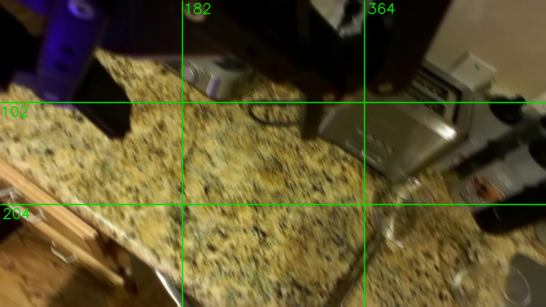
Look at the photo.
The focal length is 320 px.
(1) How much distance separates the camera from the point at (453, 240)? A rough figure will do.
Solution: 70 centimetres
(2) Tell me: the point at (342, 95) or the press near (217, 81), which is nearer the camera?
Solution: the point at (342, 95)
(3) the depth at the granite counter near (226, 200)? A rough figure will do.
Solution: 59 centimetres
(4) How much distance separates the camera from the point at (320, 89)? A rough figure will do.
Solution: 11 centimetres
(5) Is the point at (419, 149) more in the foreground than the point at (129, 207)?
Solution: no
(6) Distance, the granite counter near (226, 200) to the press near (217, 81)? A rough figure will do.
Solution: 25 centimetres
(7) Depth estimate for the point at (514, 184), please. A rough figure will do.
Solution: 65 centimetres
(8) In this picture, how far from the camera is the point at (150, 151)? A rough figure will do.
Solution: 59 centimetres
